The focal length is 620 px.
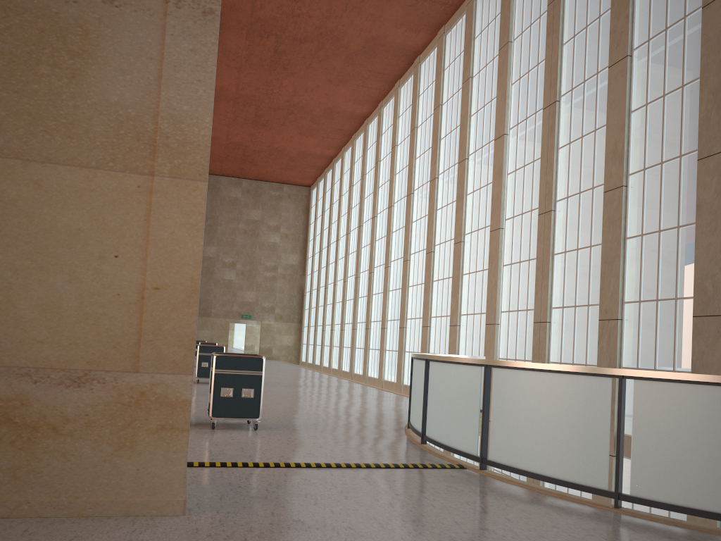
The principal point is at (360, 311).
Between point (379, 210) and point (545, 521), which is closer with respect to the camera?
point (545, 521)

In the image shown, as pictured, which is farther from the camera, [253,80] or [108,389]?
[253,80]

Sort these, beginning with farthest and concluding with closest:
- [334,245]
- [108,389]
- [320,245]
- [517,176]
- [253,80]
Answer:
[320,245] → [334,245] → [253,80] → [517,176] → [108,389]

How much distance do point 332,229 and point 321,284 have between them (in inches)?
211

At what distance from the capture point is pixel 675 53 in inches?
591

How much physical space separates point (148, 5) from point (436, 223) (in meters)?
23.3

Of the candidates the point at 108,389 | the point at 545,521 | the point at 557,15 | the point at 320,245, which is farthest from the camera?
the point at 320,245

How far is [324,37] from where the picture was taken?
3160 cm

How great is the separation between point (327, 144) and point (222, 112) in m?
8.87

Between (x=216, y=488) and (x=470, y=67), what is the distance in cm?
2333

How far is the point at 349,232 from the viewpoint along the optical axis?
45167 mm

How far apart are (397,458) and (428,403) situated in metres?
1.75

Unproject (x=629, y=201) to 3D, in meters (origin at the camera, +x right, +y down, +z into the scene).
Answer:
(7.00, -2.86, 16.25)

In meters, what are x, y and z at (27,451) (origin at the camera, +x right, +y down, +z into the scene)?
(-3.27, 1.38, 6.13)

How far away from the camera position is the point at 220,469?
884 cm

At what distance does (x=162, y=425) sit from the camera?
6.47 meters

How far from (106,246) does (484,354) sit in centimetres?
1845

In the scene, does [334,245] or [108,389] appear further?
[334,245]

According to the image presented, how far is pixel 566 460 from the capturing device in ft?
27.7

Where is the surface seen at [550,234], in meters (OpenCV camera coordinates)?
(5.95, -2.41, 19.45)

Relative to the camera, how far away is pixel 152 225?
652 cm

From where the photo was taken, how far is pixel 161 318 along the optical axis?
6512mm

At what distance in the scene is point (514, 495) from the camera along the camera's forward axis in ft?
27.2
